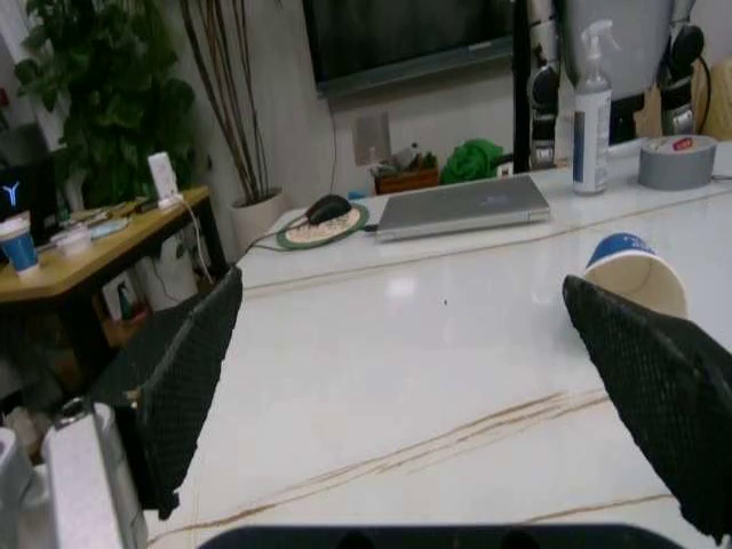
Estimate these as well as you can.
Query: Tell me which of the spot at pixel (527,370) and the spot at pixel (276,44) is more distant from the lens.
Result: the spot at pixel (276,44)
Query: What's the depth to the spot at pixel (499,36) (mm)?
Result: approx. 2066 millimetres
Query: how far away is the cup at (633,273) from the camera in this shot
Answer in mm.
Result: approx. 349 millimetres
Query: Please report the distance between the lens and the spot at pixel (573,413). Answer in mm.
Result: approx. 334 millimetres
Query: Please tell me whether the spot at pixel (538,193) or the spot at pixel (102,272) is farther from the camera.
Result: the spot at pixel (102,272)
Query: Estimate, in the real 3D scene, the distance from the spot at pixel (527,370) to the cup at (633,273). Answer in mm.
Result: approx. 119 millimetres
